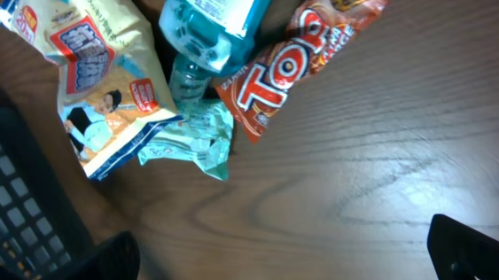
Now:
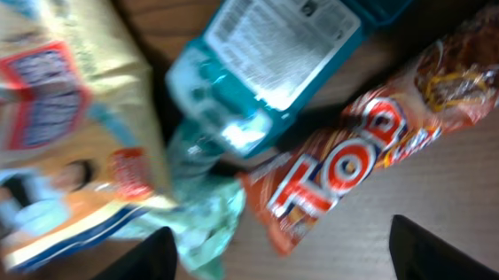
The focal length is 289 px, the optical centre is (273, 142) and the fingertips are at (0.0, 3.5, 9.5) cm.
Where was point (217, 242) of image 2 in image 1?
[219, 150]
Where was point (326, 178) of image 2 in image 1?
[272, 77]
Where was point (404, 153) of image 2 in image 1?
[330, 49]
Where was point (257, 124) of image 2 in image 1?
[221, 47]
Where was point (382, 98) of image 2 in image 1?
[307, 10]
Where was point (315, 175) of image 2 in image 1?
[264, 77]
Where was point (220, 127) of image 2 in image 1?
[199, 55]
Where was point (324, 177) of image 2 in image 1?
[271, 77]
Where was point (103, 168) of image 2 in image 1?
[123, 95]
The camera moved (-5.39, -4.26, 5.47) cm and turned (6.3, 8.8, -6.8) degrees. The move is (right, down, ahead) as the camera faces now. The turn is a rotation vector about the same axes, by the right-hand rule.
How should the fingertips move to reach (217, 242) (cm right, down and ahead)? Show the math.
Match in image 1: (219, 150)
Lens distortion: small
Corrected for the turn = (219, 150) rotated by (-6.3, -8.8, 6.8) degrees = (168, 173)
Disparity in y = 173 - 242 = -69 px
Pixels from centre = 173 - 142 = 31 px
Depth = (focal length × move down - pixels from centre × move ahead) / disparity = (289 × (-4.26) - 31 × 5.47) / (-69) = (-1231.14 - 169.57) / (-69) = -1400.71 / (-69) = 20.3 cm
Right of the camera = (x - centre x) × depth / focal length = (217 - 273) × 20.3 / 289 = -3.9 cm
Down from the camera = (y - centre y) × depth / focal length = (242 - 142) × 20.3 / 289 = 7.0 cm
From the fingertips = (right, down, depth) - fingertips = (-3.9, 7.0, 20.3) - (0.0, 3.5, 9.5) = (-3.9, 3.5, 10.8) cm
Would closing now pinch that exact spot? no
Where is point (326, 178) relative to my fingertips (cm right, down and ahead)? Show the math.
Match in image 1: (272, 77)
Lens distortion: small
Corrected for the turn = (272, 77) rotated by (-6.3, -8.8, 6.8) degrees = (234, 107)
Disparity in x = 234 - 326 = -92 px
Pixels from centre = 234 - 273 = -39 px
Depth = (focal length × move right - pixels from centre × move ahead) / disparity = (289 × (-5.39) - (-39) × 5.47) / (-92) = (-1557.71 - (-213.33)) / (-92) = -1344.38 / (-92) = 14.6 cm
Right of the camera = (x - centre x) × depth / focal length = (326 - 273) × 14.6 / 289 = 2.7 cm
Down from the camera = (y - centre y) × depth / focal length = (178 - 142) × 14.6 / 289 = 1.8 cm
From the fingertips = (right, down, depth) - fingertips = (2.7, 1.8, 14.6) - (0.0, 3.5, 9.5) = (2.7, -1.7, 5.1) cm
Would closing now pinch that exact spot? no
